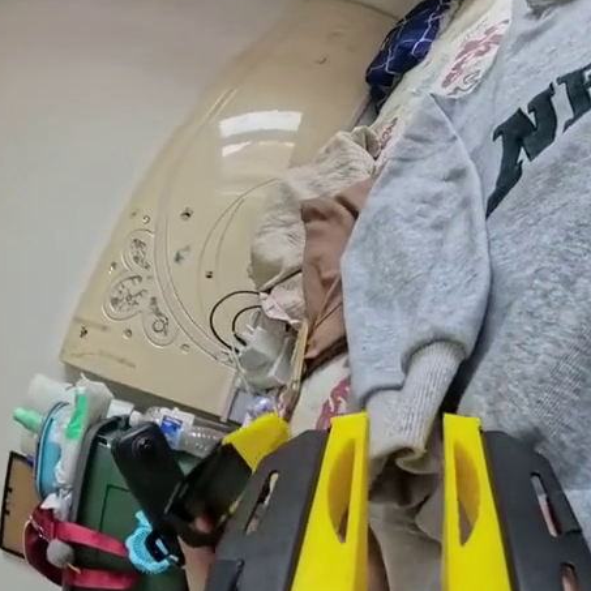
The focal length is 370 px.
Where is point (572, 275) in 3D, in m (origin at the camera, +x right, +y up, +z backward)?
(0.133, 0.019, -0.152)

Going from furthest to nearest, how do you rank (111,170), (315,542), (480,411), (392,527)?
(111,170)
(392,527)
(480,411)
(315,542)

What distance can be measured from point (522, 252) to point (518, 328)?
0.295ft

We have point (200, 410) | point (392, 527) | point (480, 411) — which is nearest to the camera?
point (480, 411)

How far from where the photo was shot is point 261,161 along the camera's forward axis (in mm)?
1491

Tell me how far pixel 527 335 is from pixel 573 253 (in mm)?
54

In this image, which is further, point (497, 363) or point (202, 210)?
point (202, 210)

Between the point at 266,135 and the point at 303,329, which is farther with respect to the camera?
the point at 266,135

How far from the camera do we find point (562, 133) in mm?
236

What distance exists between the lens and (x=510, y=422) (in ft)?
0.438

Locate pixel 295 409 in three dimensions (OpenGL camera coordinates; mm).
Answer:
(-4, -187, -607)

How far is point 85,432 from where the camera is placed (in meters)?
0.854

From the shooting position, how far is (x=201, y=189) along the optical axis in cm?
143.8

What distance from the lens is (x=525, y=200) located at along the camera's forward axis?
25.1 centimetres

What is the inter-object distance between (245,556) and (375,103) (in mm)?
1838

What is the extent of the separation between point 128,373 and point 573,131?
51.52 inches

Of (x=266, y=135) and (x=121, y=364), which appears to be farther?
(x=266, y=135)

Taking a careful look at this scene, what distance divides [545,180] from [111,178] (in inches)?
63.32

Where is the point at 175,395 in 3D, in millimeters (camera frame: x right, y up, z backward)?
(-411, -306, -1201)

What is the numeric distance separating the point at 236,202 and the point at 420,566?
1378mm

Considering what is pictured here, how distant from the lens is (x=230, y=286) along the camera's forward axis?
4.303 feet

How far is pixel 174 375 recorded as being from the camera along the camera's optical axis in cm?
122.0

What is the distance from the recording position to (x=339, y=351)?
53.5 centimetres
